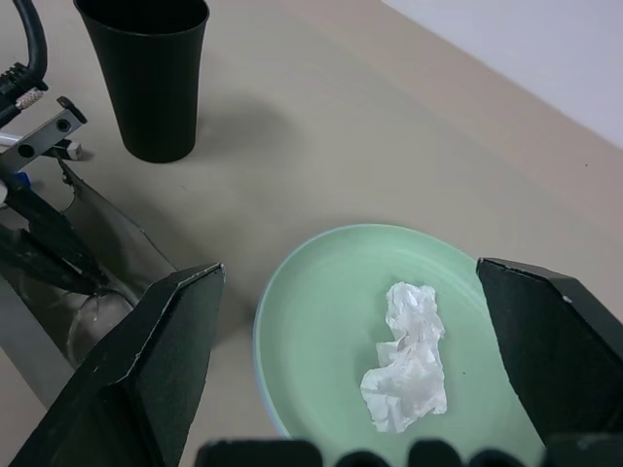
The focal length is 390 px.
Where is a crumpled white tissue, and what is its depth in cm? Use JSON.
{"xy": [409, 356], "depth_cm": 24.3}
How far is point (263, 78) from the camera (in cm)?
41.5
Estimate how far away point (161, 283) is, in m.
0.080
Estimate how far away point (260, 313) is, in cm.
23.0
